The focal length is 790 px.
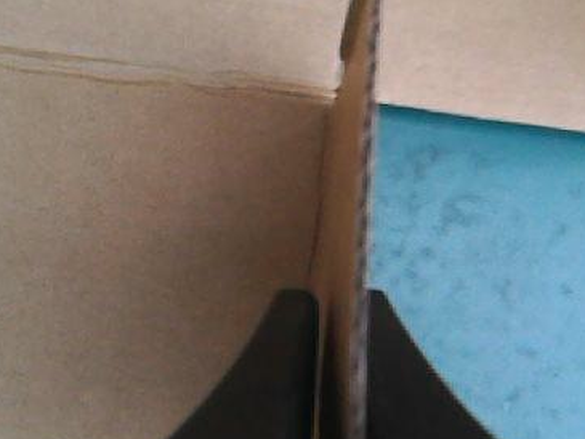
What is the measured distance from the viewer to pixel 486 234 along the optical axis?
0.613 feet

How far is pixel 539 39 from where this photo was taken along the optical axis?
185 mm

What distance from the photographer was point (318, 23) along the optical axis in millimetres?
177

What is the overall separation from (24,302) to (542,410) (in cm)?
11.9

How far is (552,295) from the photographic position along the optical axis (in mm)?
190

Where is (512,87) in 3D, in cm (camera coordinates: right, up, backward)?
(5.2, 3.1, -18.4)

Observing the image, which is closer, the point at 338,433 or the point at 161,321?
the point at 338,433

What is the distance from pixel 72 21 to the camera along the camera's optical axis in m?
0.169

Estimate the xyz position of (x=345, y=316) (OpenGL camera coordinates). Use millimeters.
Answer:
(7, -13, -107)

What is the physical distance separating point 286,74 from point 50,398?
0.084m

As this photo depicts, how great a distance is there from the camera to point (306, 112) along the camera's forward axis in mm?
176

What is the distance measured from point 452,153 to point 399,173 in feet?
0.046

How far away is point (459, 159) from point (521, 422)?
0.063 metres

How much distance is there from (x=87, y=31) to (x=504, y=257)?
0.354 feet

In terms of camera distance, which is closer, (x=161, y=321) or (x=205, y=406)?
(x=205, y=406)

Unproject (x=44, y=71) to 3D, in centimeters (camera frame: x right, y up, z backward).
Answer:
(-5.3, 3.2, -16.9)

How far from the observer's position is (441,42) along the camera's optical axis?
0.181m

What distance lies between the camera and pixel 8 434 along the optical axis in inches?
6.67

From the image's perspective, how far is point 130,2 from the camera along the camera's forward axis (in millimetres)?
171

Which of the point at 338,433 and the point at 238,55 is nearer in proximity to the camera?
the point at 338,433

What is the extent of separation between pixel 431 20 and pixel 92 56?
77 mm
